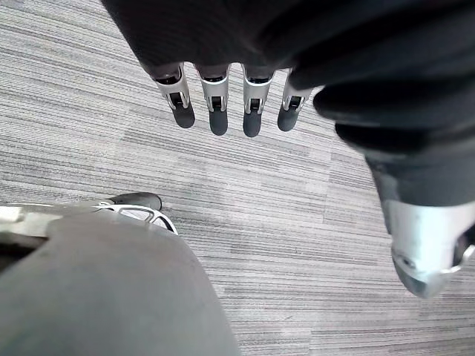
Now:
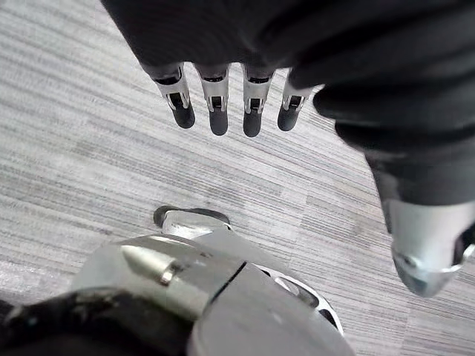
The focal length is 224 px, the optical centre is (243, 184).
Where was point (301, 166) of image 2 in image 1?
[323, 126]
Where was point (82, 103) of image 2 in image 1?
[125, 96]
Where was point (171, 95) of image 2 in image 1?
on the gripper
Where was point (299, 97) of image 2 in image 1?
on the gripper
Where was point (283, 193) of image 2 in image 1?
[312, 153]
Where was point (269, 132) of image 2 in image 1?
hidden
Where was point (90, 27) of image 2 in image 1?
hidden
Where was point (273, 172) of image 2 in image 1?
[300, 135]
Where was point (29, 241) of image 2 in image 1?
hidden
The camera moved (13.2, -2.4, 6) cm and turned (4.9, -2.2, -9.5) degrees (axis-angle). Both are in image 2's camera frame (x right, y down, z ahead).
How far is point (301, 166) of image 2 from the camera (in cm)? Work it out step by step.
In image 1: (323, 126)
Lens distortion: small
Without the rotation = (323, 126) rotated by (-4.9, 2.2, 9.5) degrees = (338, 160)
Shift in x = 338 - 301 = 37 px
Pixels from centre = 338 - 243 = 95 px
Depth = (focal length × move right - pixels from centre × move ahead) / shift = (224 × 13.2 - 95 × 6) / 37 = (2956.8 - 570) / 37 = 2386.8 / 37 = 64.5 cm
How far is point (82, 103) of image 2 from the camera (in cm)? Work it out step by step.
In image 1: (125, 96)
Lens distortion: small
Without the rotation = (125, 96) rotated by (-4.9, 2.2, 9.5) degrees = (153, 102)
Shift in x = 153 - 82 = 71 px
Pixels from centre = 153 - 243 = -90 px
Depth = (focal length × move right - pixels from centre × move ahead) / shift = (224 × 13.2 - (-90) × 6) / 71 = (2956.8 - (-540)) / 71 = 3496.8 / 71 = 49.3 cm
